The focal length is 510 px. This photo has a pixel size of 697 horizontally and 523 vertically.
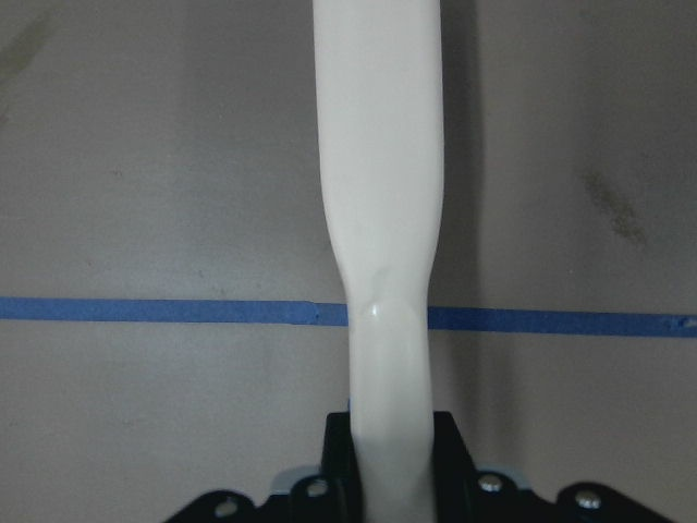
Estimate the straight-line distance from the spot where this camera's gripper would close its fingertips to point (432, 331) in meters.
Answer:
0.068

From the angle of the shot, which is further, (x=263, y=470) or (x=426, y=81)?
(x=263, y=470)

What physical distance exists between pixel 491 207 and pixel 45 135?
0.191 metres

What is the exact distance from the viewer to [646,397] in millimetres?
218

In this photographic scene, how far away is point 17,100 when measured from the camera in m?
0.213

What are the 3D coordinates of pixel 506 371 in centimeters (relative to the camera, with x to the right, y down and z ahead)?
(6.7, 4.7, 21.9)

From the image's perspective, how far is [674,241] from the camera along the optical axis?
0.696 ft

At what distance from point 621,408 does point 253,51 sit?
0.714 feet

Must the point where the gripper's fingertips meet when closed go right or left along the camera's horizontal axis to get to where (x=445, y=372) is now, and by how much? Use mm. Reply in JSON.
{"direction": "right", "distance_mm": 29}

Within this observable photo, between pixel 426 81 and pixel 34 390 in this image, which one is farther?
pixel 34 390

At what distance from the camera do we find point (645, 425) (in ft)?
0.719

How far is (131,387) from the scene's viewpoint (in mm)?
224

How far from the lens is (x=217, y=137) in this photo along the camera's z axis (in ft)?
0.698

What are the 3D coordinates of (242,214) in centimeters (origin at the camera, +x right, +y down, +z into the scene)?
(-4.6, -2.0, 21.5)

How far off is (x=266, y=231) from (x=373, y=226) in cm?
8.5

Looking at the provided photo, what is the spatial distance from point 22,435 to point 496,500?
0.712ft

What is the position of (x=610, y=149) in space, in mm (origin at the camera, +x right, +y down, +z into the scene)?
(107, -46, 209)

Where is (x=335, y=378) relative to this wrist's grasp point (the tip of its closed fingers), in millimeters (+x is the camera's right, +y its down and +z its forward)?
(-18, -7, 61)

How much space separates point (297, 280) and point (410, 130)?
0.313 ft

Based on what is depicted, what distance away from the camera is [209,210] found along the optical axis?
21.6 cm

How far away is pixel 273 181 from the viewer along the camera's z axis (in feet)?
0.701

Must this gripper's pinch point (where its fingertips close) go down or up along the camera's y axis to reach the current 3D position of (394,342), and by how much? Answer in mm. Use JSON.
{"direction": "up", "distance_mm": 36}

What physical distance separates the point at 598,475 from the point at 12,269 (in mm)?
272

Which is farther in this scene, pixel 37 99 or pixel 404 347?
pixel 37 99

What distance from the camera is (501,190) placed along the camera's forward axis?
212 mm
